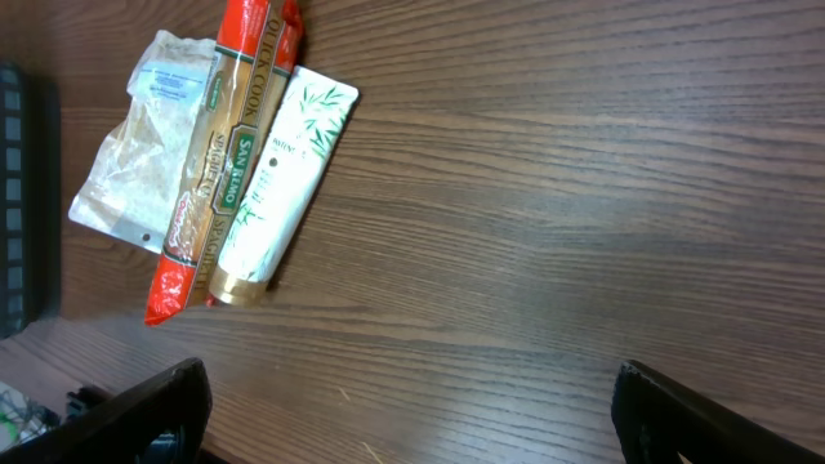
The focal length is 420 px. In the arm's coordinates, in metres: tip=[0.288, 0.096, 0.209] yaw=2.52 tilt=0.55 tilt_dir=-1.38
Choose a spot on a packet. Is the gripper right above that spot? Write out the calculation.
Packet: pixel (262, 26)
Spot straight below the gripper: (537, 264)
Error right in the picture ≈ -0.204 m
Error up in the picture ≈ 0.180 m
Picture right, in the arm's axes = (cos(yaw), sin(yaw)) = (cos(2.52), sin(2.52)) = (-0.813, 0.582)
Picture up, in the arm's axes = (-sin(yaw), cos(yaw)) = (-0.582, -0.813)
Move = error right × picture right + error up × picture up = -0.204 × (-0.813, 0.582) + 0.180 × (-0.582, -0.813) = (0.061, -0.265) m
New position = tip + move = (0.288, 0.096) + (0.061, -0.265) = (0.349, -0.169) m
Length of the move = √(0.061² + (-0.265)²) = 0.272 m
Lined up (within 0.02 m)? 0.272 ≥ 0.02, so no
